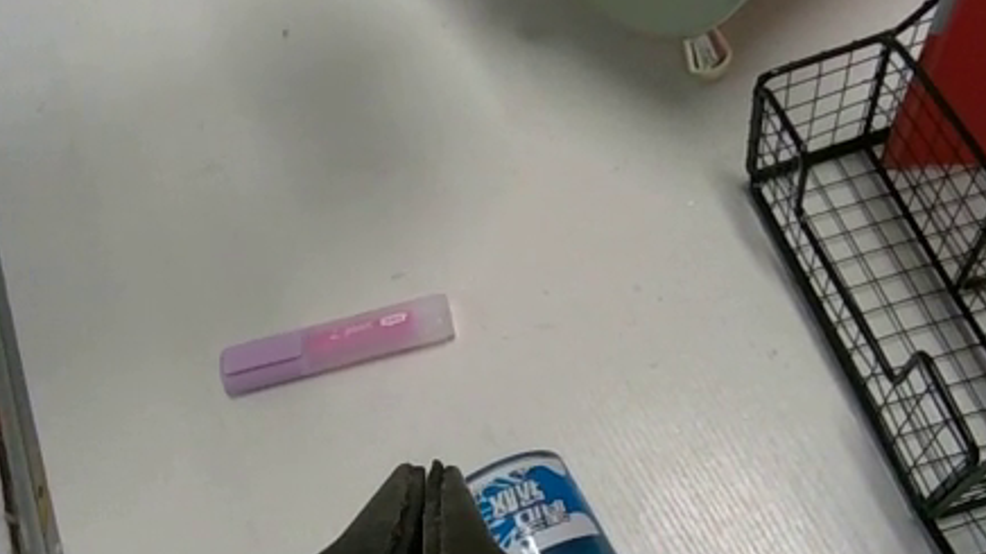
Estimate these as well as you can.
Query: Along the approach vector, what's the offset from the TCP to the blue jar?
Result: 8.7cm
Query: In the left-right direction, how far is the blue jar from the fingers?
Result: Right by 3.4cm
